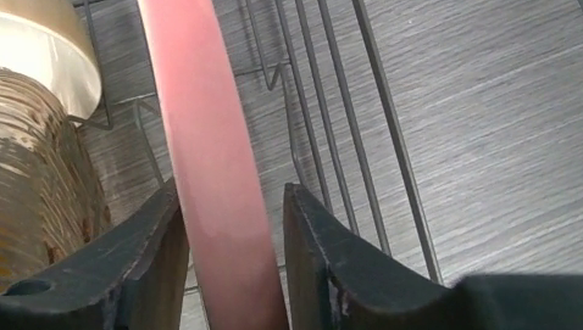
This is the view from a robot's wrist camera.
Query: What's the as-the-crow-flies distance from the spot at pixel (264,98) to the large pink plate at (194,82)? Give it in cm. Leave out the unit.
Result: 20.9
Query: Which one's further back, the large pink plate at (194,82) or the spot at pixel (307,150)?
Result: spot at pixel (307,150)
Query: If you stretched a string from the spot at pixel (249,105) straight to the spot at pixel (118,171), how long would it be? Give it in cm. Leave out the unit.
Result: 8.6
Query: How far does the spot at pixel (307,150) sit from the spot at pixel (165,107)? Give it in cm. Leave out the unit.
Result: 21.2
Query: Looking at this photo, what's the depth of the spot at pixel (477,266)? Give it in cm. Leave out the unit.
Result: 30.9
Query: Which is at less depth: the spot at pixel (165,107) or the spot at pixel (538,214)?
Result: spot at pixel (165,107)
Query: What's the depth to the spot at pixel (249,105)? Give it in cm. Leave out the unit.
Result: 30.8
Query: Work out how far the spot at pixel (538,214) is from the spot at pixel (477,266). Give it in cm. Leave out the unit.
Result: 4.5
